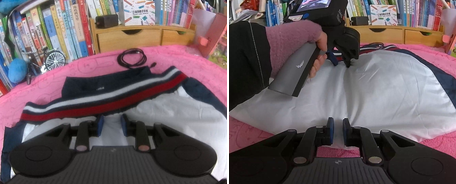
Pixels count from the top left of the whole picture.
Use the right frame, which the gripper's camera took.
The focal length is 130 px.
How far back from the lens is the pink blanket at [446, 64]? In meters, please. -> About 0.317 meters from the camera.
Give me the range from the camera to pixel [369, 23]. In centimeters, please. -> I'd estimate 48.5 centimeters.
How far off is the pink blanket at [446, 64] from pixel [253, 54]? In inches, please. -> Roughly 19.0 inches.
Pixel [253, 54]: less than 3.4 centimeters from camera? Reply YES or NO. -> NO
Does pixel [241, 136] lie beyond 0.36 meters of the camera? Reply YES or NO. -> NO
